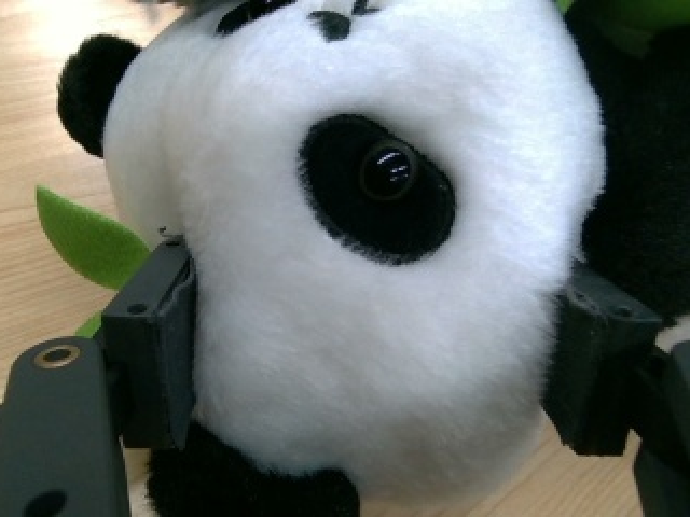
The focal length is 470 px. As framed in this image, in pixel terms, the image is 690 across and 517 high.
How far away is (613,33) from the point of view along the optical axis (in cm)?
9.8

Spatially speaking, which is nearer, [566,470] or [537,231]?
[537,231]

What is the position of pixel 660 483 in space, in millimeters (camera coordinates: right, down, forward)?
(40, 29, 63)

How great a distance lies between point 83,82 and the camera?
11.5 centimetres

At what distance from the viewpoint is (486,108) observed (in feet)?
0.257

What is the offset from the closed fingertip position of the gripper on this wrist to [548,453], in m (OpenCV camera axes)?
(0.065, 0.056, 0.042)

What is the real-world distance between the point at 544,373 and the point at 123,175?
8.7cm

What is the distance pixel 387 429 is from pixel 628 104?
0.079 metres

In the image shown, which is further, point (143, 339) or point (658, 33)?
point (658, 33)

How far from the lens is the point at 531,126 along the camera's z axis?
8.1 cm

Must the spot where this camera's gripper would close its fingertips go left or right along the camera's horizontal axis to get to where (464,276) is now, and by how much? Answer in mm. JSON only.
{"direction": "right", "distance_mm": 20}

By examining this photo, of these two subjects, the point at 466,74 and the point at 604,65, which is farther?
the point at 604,65

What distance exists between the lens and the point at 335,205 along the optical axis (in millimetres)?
81

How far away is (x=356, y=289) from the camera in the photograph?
0.264ft

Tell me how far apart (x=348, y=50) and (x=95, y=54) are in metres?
0.077

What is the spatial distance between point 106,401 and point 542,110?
81 millimetres

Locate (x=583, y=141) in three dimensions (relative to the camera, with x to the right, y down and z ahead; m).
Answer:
(0.042, -0.021, 0.086)

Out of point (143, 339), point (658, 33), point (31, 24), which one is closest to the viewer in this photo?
point (143, 339)

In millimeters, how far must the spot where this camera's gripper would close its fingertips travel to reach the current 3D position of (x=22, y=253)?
114

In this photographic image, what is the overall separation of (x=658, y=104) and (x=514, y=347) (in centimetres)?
5.9

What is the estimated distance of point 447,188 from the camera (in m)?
0.079

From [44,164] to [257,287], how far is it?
0.140m

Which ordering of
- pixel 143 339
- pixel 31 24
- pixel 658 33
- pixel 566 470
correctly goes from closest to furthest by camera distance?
pixel 143 339 < pixel 658 33 < pixel 566 470 < pixel 31 24

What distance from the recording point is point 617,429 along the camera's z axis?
0.071 metres

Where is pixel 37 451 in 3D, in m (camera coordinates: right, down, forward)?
(-0.034, 0.021, 0.049)

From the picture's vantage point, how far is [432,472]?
77 millimetres

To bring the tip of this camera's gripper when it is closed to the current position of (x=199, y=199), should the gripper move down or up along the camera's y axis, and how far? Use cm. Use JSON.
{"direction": "up", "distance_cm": 1.8}
